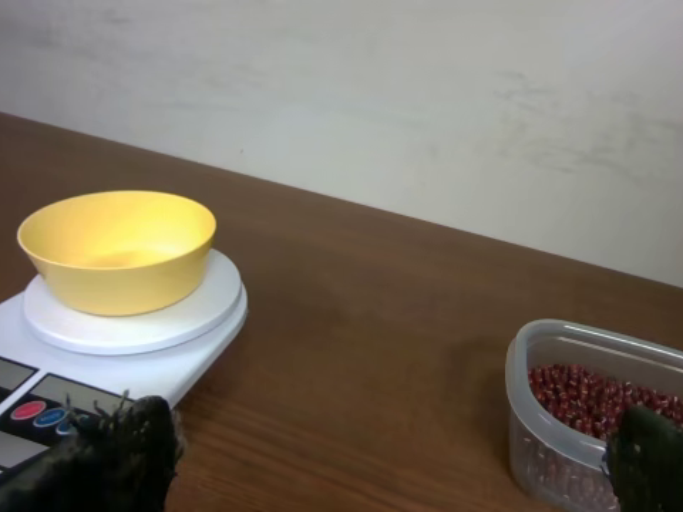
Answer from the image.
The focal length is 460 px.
Which way should the container near (555, 455) slide to get closer to the centre of the photo, right or left?
Answer: left
Is the strip of image to the left of the bowl near (115, 243) narrower than the strip to its right?
Answer: yes
To bring the round white platform near (81, 333) and the gripper together by moving only the gripper, which way should it go in the camera view: left or right?
Answer: left
If a spotlight crossed the photo starting at the left edge, would it light the scale near (37, 353) before or after lighting the centre?
Answer: before
If a curtain were drawn across the photo starting from the right edge, would the scale near (37, 353) be hidden before the centre is?
Answer: no
